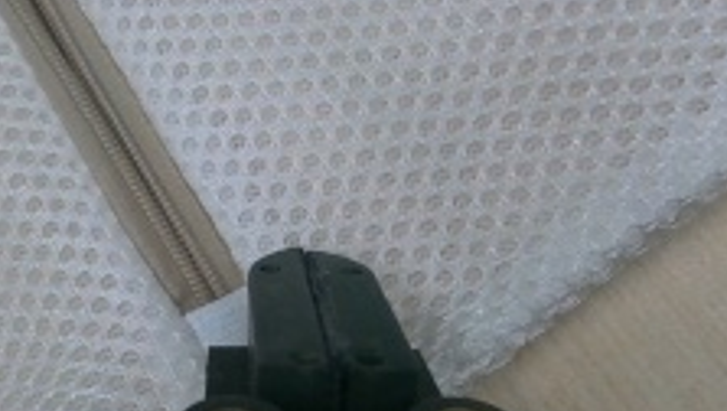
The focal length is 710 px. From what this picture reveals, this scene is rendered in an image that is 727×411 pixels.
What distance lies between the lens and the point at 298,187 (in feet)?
0.39

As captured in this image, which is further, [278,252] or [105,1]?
[105,1]

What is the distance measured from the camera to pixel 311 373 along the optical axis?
73 mm

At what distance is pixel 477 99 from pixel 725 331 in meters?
0.05

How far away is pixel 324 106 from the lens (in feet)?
0.40

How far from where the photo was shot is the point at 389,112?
0.12 m

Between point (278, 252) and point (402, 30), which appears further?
point (402, 30)

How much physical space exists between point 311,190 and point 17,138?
0.05 metres

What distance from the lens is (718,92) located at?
118 mm

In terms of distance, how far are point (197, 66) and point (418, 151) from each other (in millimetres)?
41

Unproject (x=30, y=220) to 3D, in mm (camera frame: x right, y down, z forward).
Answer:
(-58, 2, 117)

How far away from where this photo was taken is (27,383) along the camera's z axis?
0.11m

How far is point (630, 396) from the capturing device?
0.11 meters

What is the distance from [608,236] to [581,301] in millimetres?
10

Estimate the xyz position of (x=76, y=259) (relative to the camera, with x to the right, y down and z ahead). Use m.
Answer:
(-0.049, 0.009, 0.115)

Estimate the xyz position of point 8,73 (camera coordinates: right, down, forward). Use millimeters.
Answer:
(-66, -25, 125)

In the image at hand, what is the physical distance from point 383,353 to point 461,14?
6.7 centimetres

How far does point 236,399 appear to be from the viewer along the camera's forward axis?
0.07 meters

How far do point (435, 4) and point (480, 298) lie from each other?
5.0 cm

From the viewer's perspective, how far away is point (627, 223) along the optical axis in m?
0.11
